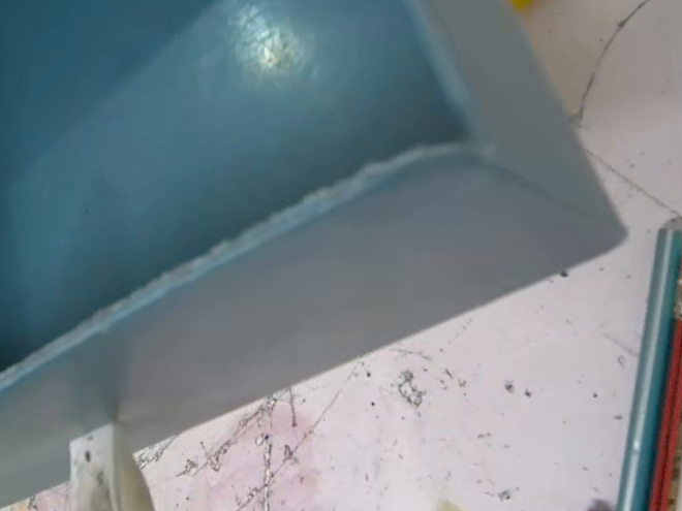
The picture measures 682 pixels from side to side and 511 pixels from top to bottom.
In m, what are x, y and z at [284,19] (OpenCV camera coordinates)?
(-0.013, -0.048, 0.150)

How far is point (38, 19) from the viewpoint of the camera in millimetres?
197

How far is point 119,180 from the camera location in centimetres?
17.4

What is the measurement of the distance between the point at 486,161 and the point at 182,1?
0.409 ft

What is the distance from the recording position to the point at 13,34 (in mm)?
205

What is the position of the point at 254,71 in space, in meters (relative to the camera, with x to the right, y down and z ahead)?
(-0.020, -0.039, 0.153)

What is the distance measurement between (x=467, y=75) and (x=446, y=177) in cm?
1.0

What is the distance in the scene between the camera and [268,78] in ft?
0.495

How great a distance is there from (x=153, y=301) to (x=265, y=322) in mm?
20

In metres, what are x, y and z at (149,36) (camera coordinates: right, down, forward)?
(-0.050, -0.053, 0.171)

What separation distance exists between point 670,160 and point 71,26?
7.78 inches

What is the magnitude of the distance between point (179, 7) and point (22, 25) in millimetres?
72

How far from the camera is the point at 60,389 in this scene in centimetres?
9.3

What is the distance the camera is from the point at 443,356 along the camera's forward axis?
0.945 feet

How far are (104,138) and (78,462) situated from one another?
8.7 cm

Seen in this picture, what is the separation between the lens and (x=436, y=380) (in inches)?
11.37

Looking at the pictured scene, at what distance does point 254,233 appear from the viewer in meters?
0.067

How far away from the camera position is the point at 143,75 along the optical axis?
0.562ft
